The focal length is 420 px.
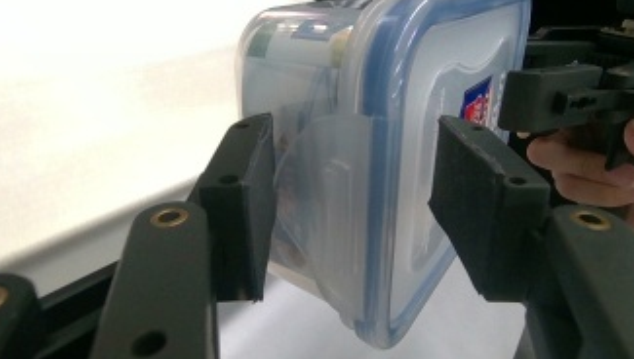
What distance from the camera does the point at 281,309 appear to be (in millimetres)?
401

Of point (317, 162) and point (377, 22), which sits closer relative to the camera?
point (377, 22)

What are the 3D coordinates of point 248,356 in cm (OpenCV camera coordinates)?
(-5.6, 14.6, 35.9)

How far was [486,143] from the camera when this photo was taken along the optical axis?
3.45 inches

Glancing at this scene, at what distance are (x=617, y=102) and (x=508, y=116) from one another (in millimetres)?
41

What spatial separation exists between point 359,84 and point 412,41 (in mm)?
16

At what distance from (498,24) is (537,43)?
71 millimetres

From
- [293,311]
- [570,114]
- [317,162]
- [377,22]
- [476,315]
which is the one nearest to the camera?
[377,22]

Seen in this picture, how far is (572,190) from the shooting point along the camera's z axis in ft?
0.714

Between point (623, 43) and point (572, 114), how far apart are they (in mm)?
63

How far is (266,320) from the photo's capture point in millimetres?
386

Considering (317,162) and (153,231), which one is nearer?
(153,231)

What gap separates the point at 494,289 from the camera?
0.083 metres

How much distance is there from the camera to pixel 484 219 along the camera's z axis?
8.0 cm

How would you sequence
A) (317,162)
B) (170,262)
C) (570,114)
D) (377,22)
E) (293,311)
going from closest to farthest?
(170,262), (377,22), (317,162), (570,114), (293,311)

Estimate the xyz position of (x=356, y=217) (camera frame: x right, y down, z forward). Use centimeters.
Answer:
(1.0, 1.0, 11.3)

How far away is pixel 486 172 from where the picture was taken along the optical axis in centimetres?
7.9

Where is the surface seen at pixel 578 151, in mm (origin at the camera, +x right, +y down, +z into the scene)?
(135, -15, 213)

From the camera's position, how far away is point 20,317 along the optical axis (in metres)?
0.056

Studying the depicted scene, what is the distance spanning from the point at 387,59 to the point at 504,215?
0.141 ft

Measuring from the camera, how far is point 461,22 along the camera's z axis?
0.404 ft

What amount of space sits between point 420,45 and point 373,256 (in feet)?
0.184

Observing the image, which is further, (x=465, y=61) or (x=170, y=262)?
(x=465, y=61)
